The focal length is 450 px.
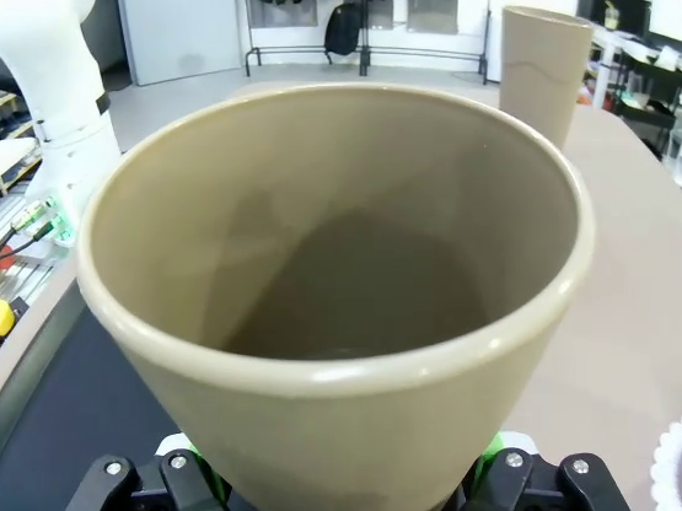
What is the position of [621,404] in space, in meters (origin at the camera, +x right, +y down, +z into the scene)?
(0.161, 0.084, 0.209)

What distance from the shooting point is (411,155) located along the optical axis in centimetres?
10.3

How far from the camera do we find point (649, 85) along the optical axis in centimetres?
199.8

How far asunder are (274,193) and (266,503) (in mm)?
73

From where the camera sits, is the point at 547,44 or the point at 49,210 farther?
the point at 49,210

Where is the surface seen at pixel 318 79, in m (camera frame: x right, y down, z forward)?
(-0.173, -1.406, 3.354)

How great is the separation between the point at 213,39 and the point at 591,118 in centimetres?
376.3

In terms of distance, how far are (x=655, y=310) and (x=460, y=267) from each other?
0.254 m

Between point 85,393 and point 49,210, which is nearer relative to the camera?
point 85,393

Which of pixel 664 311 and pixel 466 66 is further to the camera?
pixel 466 66

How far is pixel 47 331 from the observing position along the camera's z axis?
0.248 meters

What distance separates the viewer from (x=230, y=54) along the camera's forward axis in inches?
142.99

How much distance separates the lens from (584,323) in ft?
0.847

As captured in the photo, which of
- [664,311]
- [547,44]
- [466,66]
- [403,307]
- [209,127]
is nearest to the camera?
[209,127]

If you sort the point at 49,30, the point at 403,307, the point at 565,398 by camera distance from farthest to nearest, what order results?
the point at 49,30
the point at 565,398
the point at 403,307

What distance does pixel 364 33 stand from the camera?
338.5 cm

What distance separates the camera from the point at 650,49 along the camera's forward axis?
192.8 cm

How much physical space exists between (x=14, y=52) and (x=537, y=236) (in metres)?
0.554

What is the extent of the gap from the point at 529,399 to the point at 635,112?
2.491 meters

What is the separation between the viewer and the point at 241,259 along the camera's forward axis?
0.376ft

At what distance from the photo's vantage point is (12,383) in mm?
214

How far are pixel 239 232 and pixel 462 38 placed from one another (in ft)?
12.728

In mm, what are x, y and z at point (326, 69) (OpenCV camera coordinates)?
(-122, -1589, 3570)
